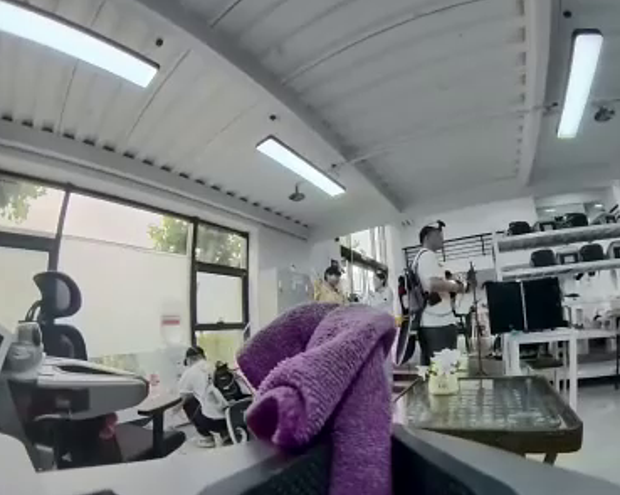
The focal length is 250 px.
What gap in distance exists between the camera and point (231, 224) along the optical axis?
4209 mm

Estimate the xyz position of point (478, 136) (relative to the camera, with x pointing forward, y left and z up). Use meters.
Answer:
(2.457, -1.809, 1.357)

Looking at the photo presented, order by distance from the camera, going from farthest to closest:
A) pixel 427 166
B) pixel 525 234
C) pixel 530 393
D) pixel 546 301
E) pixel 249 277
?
pixel 249 277 > pixel 427 166 > pixel 525 234 > pixel 546 301 > pixel 530 393

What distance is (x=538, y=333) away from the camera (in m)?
1.578

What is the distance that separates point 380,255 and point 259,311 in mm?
3837

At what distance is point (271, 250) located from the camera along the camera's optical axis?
4.519 m

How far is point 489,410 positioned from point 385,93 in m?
2.491

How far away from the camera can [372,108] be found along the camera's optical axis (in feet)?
7.636

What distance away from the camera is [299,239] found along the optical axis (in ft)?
16.830

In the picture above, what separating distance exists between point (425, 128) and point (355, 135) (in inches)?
29.73

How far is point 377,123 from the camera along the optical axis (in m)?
2.524

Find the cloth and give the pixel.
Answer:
(328, 411)

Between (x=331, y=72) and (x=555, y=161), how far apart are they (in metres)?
3.121

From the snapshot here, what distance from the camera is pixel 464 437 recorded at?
18.66 inches

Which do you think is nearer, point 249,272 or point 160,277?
point 160,277

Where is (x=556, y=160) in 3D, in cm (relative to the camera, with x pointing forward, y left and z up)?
(244.7, -318.8, 140.0)

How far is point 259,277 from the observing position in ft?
13.150

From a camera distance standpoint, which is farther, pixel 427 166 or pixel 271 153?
pixel 427 166
